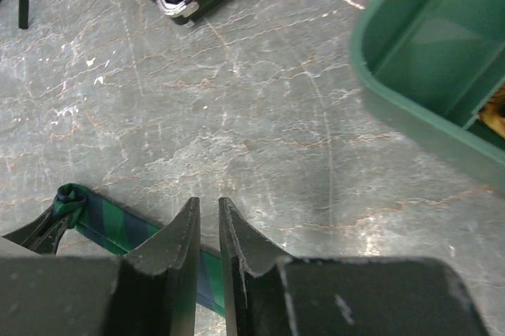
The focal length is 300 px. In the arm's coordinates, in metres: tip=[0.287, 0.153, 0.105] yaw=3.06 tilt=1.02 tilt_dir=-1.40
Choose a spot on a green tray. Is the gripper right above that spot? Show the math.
Green tray: at (431, 45)
Spot straight below the gripper: (257, 199)
Offset right in the image ~ 0.120 m
Offset up in the image ~ 0.101 m
Image right, in the arm's axes = (cos(yaw), sin(yaw)) = (cos(3.06), sin(3.06)) = (-0.997, 0.082)
Image up, in the arm's axes = (-sin(yaw), cos(yaw)) = (-0.082, -0.997)
Move = offset right * image right + offset up * image up = 0.120 * (-0.997, 0.082) + 0.101 * (-0.082, -0.997) = (-0.128, -0.091) m
Goal = tip + move = (0.287, 0.153) + (-0.128, -0.091) = (0.159, 0.062) m
Length of the move = sqrt((-0.128)**2 + (-0.091)**2) = 0.157 m
Lined up (within 0.02 m)? 0.157 >= 0.02, so no
